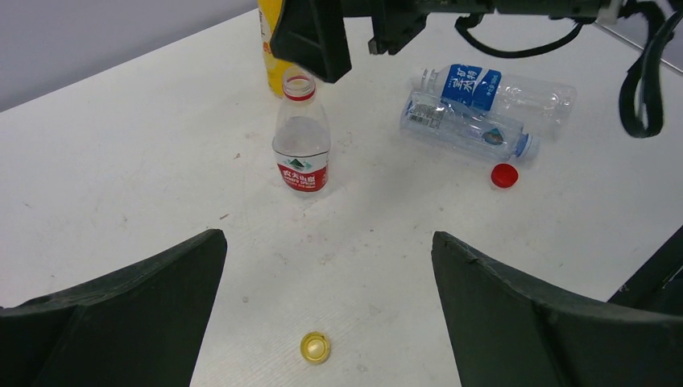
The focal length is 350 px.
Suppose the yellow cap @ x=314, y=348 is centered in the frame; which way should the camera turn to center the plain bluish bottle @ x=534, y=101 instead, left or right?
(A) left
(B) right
(B) right
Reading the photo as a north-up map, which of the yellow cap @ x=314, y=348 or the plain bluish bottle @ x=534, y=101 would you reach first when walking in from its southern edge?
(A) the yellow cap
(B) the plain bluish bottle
(A) the yellow cap
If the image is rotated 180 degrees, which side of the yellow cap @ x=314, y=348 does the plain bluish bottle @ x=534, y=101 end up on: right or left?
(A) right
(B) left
(B) left
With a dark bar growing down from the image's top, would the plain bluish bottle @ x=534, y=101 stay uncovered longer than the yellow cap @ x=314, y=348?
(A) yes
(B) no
(B) no
